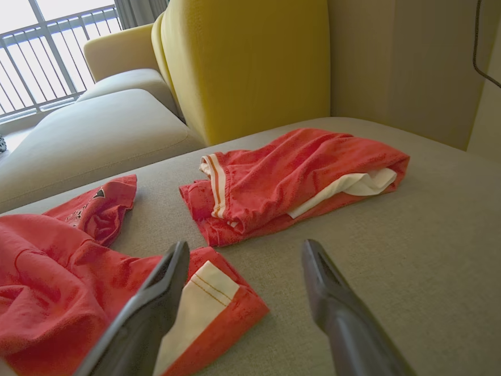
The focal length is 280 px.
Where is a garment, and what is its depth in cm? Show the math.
Location: (278, 184)
Endpoints: (188, 208), (395, 149)
Span in the image = sqrt((395 - 188)^2 + (208 - 149)^2) = 215 px
Physical span: about 21.3 cm
Distance = focal length * physical span / span in the image = 280 * 21.3 / 215 = 27.7 cm
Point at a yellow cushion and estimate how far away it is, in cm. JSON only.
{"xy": [243, 45], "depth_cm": 54.8}
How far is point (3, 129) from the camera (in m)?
2.814
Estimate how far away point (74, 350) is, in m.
0.160
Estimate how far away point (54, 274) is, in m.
0.204
